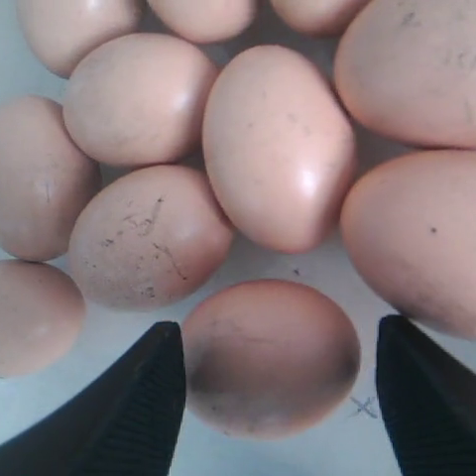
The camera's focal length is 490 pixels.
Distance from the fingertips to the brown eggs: 1 centimetre.
